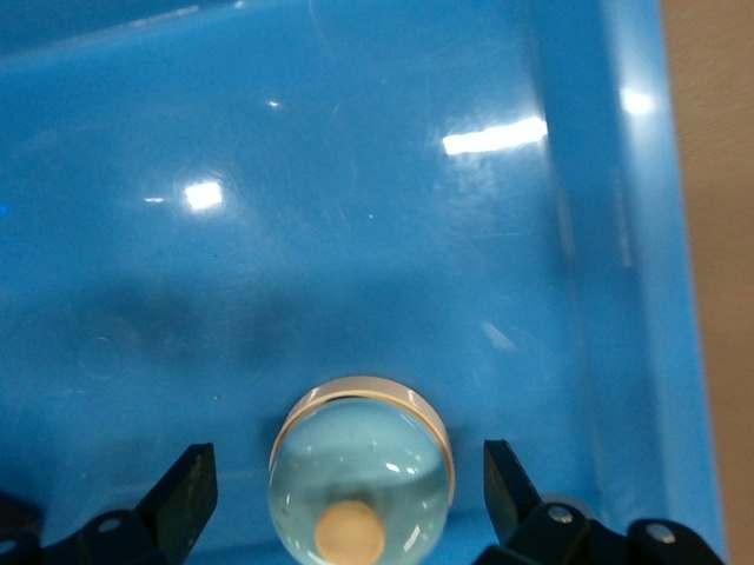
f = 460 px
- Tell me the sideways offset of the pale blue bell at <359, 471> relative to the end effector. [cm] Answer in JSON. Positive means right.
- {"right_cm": 0.5}
